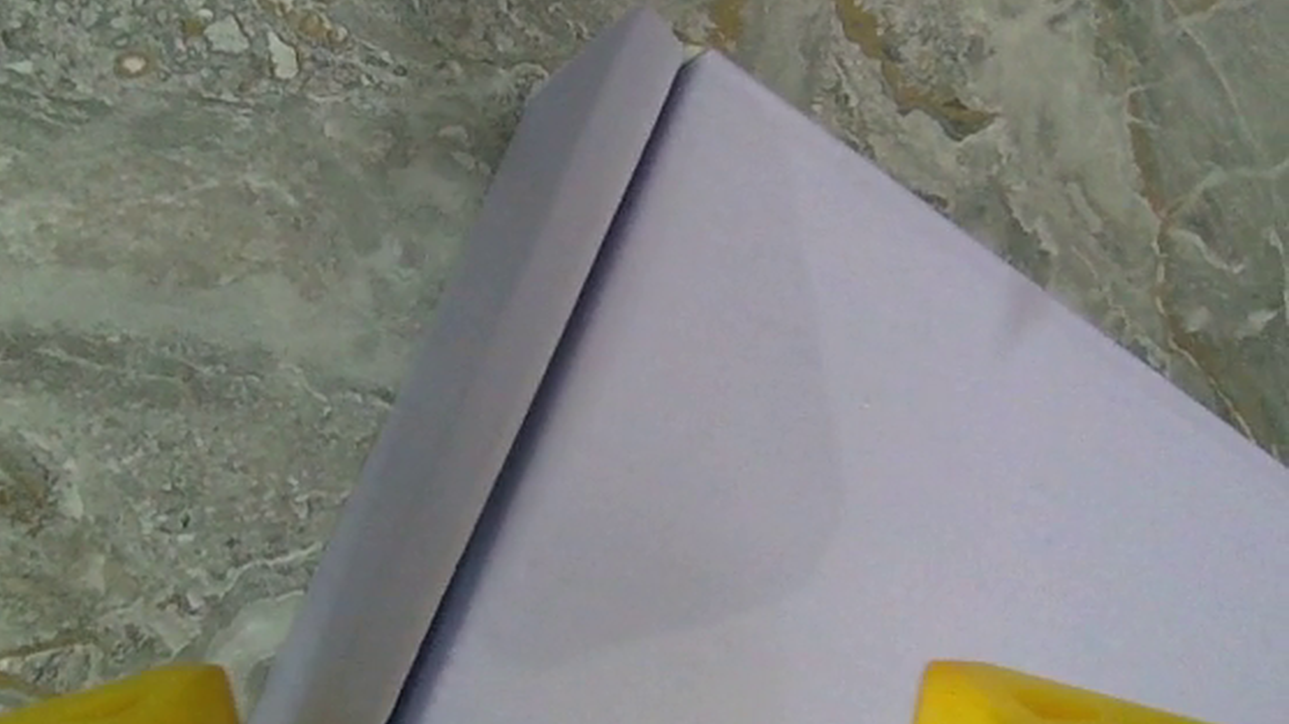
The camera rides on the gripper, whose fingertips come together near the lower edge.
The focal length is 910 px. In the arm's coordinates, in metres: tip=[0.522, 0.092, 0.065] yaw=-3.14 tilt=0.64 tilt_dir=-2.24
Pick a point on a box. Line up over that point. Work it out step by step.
Box: at (741, 449)
Spot straight below the gripper: (572, 717)
Error right in the image ≈ 0.019 m
Error up in the image ≈ 0.027 m
Image right, in the arm's axes = (cos(yaw), sin(yaw)) = (cos(-3.14), sin(-3.14)) = (-1.000, -0.002)
Image up, in the arm's axes = (-sin(yaw), cos(yaw)) = (0.002, -1.000)
Move = error right * image right + error up * image up = 0.019 * (-1.000, -0.002) + 0.027 * (0.002, -1.000) = (-0.019, -0.027) m
Target = tip + move = (0.522, 0.092) + (-0.019, -0.027) = (0.503, 0.065) m
Distance to move = sqrt((-0.019)^2 + (-0.027)^2) = 0.033 m
Lined up to begin with (within 0.02 m)? 0.033 >= 0.02, so no
